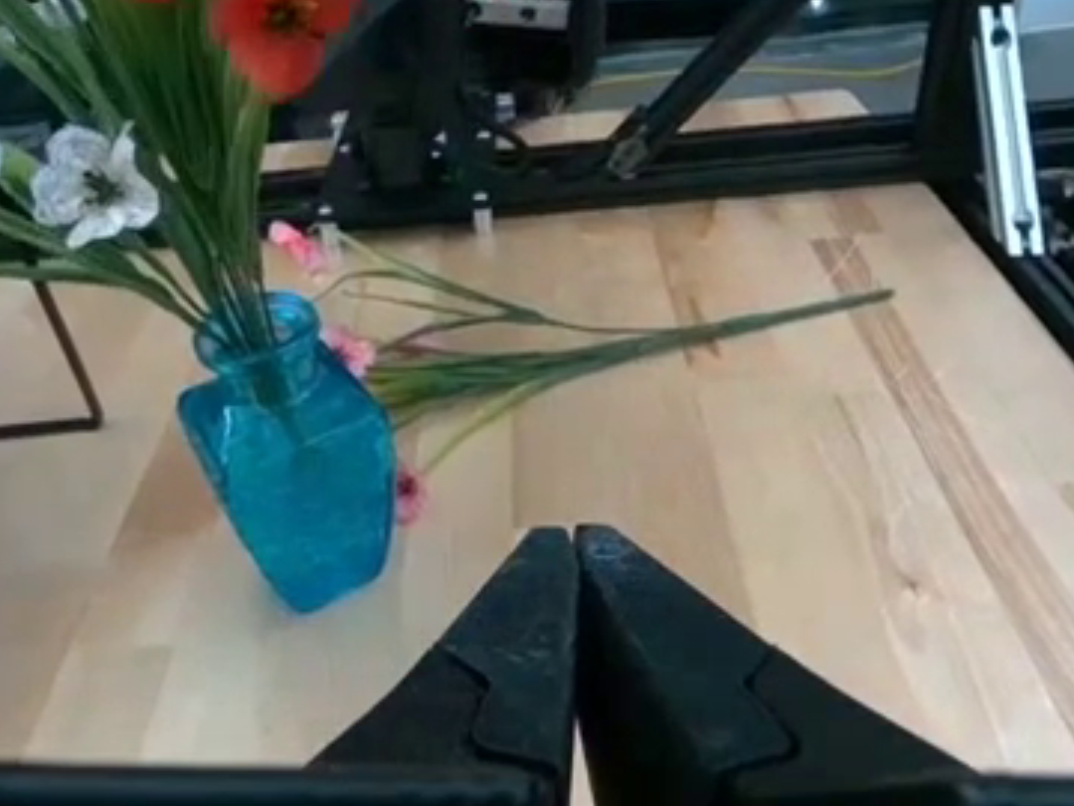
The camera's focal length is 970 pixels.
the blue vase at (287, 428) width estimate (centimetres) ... 6.9
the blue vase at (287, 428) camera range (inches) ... 14.0
